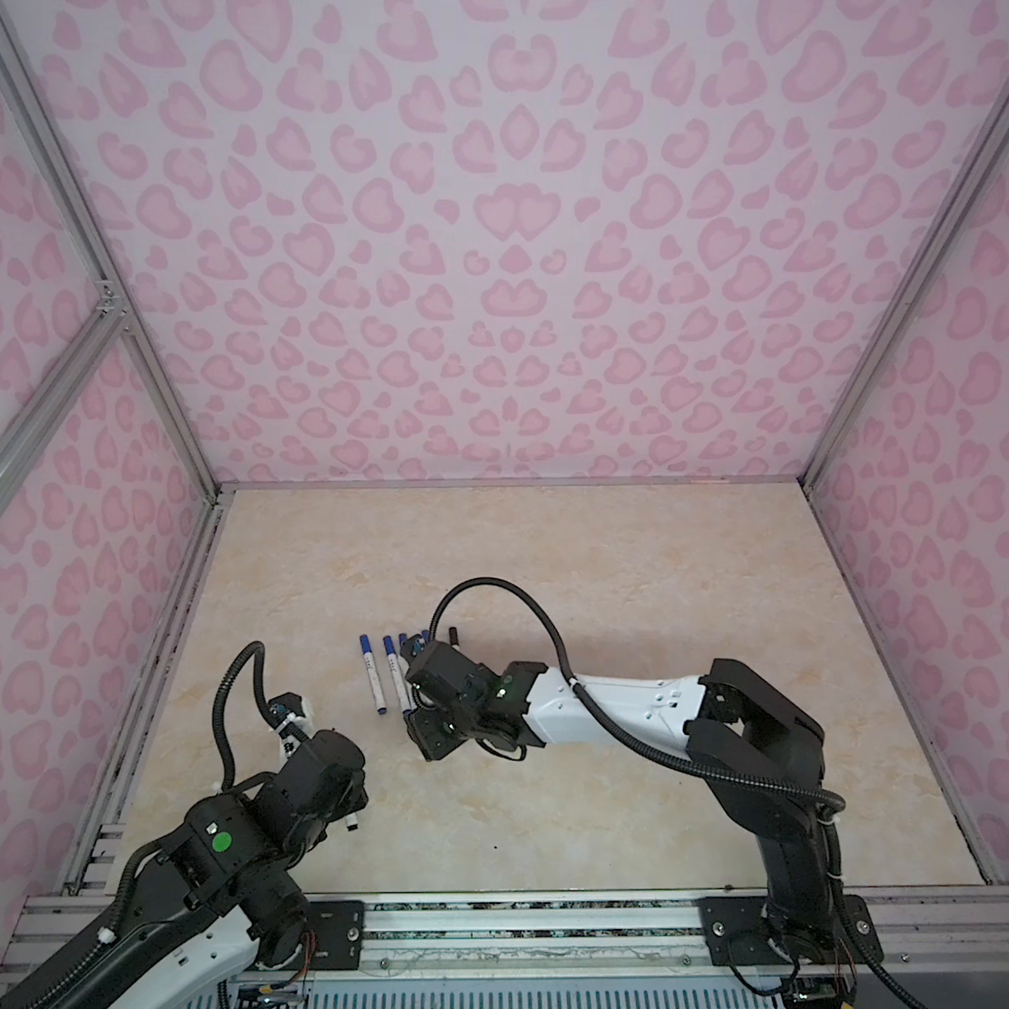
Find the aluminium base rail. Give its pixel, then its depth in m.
(605, 943), 0.745 m
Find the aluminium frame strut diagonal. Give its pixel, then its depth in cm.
(108, 321), 90.1 cm
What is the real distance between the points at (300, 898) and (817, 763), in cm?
53.0
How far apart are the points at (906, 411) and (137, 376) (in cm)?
124.4
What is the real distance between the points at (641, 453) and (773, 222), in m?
0.447
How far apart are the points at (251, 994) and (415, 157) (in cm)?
104.9
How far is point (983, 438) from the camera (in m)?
0.856
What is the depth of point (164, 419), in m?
1.102
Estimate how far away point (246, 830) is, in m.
0.535
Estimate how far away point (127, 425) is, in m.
1.009
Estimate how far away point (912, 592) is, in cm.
100.3
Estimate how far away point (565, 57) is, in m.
0.758
